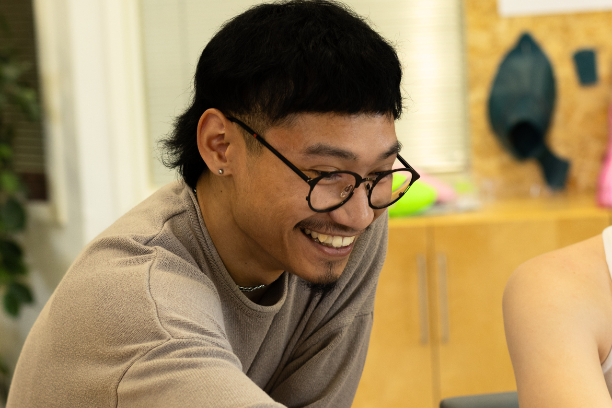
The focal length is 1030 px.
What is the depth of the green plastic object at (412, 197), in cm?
287.9
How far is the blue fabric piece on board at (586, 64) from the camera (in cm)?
310.4
